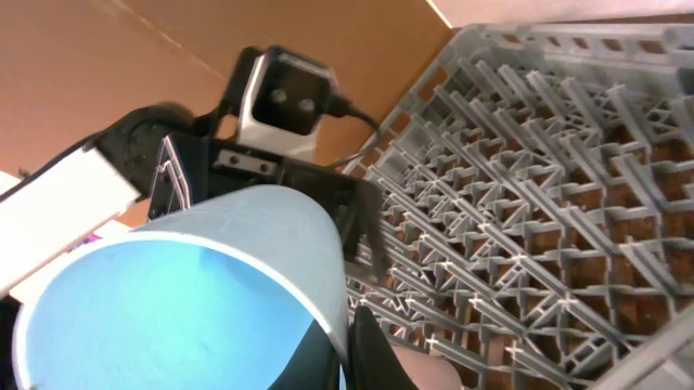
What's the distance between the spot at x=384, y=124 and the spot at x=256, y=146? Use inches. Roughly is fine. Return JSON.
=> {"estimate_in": 16}
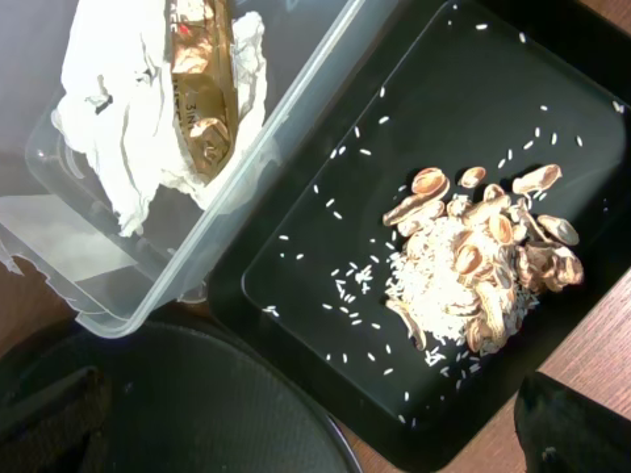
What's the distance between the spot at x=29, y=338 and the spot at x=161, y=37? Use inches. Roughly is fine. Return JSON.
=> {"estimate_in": 10}
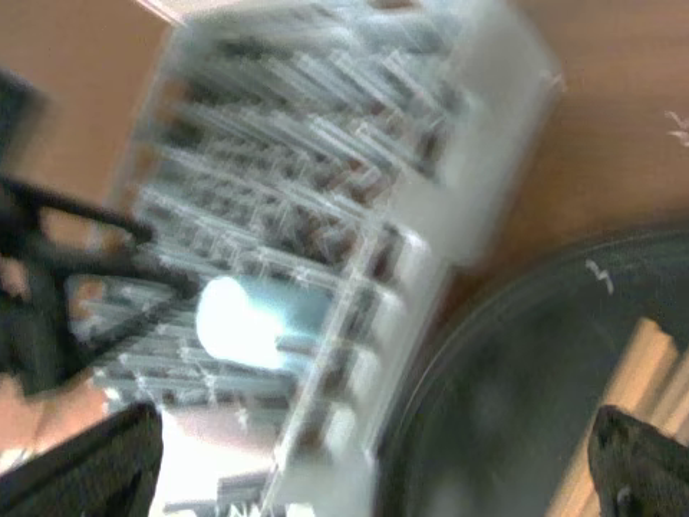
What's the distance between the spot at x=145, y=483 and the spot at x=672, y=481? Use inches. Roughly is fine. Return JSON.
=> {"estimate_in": 4}
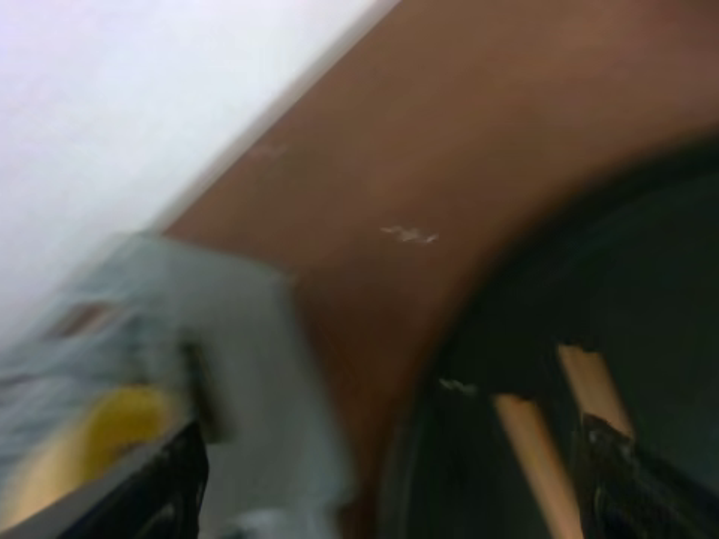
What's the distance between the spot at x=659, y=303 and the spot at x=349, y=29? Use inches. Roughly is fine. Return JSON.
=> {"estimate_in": 11}
